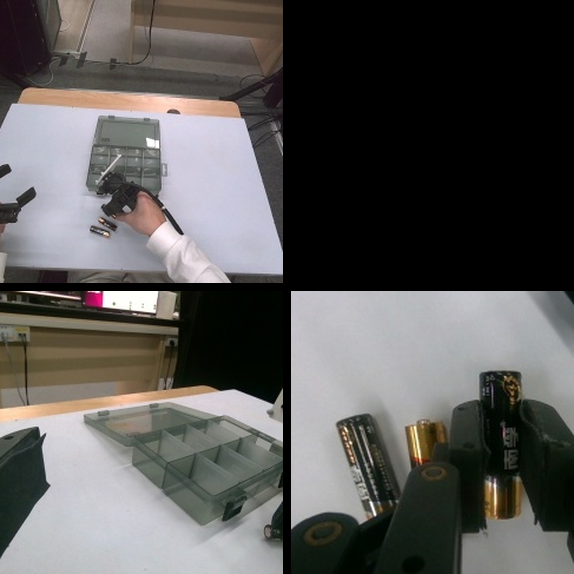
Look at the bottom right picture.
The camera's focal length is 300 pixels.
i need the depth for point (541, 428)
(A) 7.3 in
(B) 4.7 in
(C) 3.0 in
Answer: C
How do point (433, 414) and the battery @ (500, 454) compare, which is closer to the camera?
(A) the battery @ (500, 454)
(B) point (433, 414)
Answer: A
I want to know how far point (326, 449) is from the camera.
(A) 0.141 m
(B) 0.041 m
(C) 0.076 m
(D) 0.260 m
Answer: A
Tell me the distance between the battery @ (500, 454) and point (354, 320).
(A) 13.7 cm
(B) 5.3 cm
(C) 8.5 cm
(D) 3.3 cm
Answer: C
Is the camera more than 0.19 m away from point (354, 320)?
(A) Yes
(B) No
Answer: B
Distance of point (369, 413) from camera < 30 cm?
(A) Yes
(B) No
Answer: A
